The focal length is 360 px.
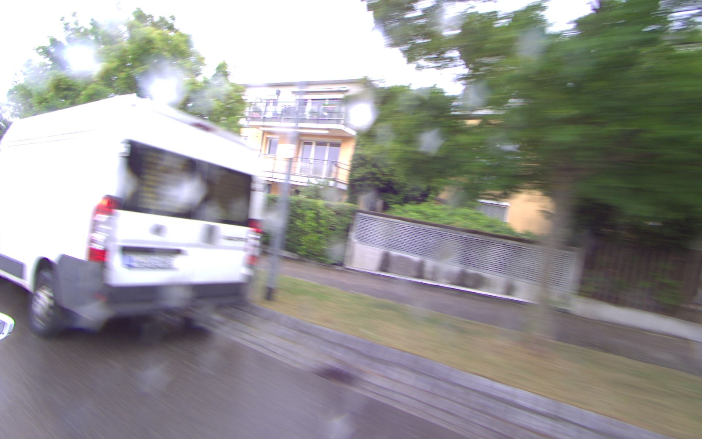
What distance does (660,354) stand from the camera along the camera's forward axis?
5.84 meters

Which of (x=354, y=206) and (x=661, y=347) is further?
(x=354, y=206)

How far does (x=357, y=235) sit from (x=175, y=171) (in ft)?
25.2

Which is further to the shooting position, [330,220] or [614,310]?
[330,220]

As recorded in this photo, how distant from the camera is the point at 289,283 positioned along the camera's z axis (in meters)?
7.17

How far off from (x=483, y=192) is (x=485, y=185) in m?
0.10

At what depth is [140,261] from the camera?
3629 millimetres

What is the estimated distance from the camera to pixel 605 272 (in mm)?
8221

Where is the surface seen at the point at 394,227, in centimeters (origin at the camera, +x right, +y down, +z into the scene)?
(123, -6, 1065)

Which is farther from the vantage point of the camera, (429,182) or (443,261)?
(443,261)

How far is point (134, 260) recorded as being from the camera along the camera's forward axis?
357cm

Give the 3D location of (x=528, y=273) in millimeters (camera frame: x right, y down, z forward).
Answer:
(4279, 1041, 8753)

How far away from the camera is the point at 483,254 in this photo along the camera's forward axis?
9.34 meters

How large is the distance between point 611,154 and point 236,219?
439 cm

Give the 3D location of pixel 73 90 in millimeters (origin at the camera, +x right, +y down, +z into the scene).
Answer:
(-5745, -2738, 7426)

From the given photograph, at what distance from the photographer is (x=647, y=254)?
802 centimetres

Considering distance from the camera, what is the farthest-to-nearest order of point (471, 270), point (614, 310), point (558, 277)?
point (471, 270)
point (614, 310)
point (558, 277)

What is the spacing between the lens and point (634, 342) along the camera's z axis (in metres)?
6.45

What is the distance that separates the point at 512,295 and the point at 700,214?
4.91 meters

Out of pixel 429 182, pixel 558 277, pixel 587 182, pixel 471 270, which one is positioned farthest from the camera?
pixel 471 270

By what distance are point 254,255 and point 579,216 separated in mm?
7173

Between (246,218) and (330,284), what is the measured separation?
438 cm

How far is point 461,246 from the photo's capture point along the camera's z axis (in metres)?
9.64
